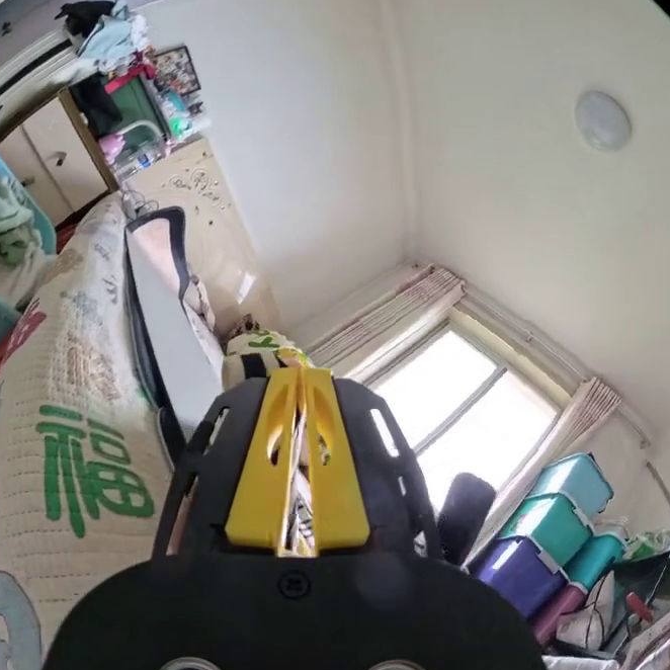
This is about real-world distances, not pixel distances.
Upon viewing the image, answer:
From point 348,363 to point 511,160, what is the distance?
7.087 feet

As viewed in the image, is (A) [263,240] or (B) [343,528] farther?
(A) [263,240]

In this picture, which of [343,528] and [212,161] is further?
[212,161]

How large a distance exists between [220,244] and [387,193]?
167.9cm

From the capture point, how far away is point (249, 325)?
222.1 cm

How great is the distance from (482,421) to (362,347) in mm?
1251

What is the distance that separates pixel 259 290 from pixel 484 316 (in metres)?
2.219

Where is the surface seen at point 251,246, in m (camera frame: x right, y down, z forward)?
(-0.647, -0.711, 2.136)

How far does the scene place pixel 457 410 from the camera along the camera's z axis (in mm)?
2330

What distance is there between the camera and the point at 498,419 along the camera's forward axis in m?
2.217

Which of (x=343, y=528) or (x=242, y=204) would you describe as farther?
(x=242, y=204)

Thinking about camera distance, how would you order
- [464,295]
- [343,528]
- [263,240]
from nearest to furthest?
[343,528]
[263,240]
[464,295]

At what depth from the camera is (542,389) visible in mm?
2261

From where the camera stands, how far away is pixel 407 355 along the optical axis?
2792 millimetres

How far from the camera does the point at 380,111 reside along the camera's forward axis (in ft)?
6.748

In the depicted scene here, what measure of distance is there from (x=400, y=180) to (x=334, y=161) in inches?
32.21

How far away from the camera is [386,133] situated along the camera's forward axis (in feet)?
7.261

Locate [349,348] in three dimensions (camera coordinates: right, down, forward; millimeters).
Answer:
(133, 120, 2542)

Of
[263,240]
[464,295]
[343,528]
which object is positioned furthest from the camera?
[464,295]

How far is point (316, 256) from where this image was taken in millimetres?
2581

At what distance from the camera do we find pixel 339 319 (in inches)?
111.03

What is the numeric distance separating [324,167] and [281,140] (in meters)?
0.435

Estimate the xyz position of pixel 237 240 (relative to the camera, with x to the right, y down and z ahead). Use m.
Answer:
(-0.728, -0.732, 2.024)
